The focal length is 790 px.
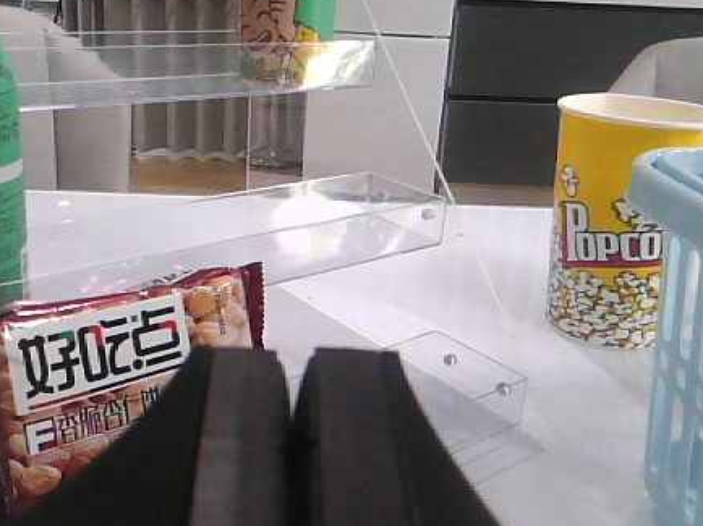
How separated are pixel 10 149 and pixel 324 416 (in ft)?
0.953

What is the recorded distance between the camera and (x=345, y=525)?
3.01 inches

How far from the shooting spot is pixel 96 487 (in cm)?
7.7

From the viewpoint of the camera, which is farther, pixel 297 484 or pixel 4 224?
pixel 4 224

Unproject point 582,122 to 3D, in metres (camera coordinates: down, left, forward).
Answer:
(-0.100, -0.163, 0.573)

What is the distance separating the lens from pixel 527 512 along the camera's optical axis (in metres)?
0.434

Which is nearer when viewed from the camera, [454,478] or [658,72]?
[454,478]

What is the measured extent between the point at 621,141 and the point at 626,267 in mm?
95

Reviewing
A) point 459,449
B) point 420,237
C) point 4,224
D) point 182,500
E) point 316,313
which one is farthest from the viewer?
point 316,313

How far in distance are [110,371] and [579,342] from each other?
0.405 m

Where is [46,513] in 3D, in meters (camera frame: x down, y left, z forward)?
(0.023, 0.028, 0.072)

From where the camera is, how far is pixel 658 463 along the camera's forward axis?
1.391 feet

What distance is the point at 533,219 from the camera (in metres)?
0.927

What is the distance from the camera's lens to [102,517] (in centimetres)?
7.2

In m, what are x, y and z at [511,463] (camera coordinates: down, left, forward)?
(0.115, -0.091, 0.474)

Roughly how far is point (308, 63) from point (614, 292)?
28.5 centimetres

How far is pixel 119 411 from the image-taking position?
339 mm

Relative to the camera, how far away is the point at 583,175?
1.926ft

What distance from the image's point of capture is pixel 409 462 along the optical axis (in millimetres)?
88

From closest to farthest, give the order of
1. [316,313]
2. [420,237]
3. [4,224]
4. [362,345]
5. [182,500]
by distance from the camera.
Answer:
1. [182,500]
2. [4,224]
3. [420,237]
4. [362,345]
5. [316,313]

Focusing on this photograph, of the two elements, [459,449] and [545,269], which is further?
[545,269]

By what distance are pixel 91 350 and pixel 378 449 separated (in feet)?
0.876

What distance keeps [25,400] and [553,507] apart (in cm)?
27.8
